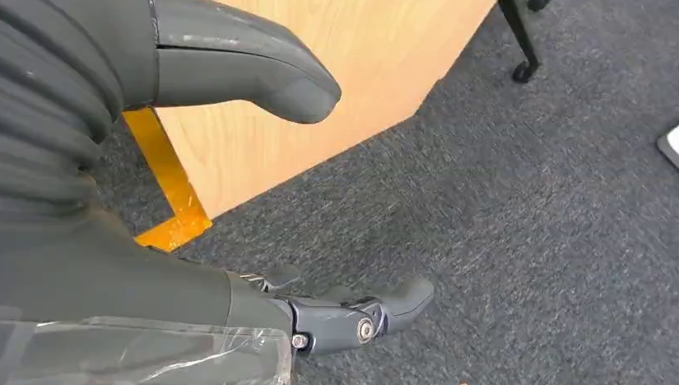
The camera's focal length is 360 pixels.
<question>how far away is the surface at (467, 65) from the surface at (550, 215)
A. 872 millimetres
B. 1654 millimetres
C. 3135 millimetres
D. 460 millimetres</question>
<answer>D</answer>
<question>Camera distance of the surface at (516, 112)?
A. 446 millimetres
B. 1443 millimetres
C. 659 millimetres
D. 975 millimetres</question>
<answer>D</answer>
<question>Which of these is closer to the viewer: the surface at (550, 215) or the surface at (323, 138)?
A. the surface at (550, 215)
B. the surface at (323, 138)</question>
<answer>B</answer>
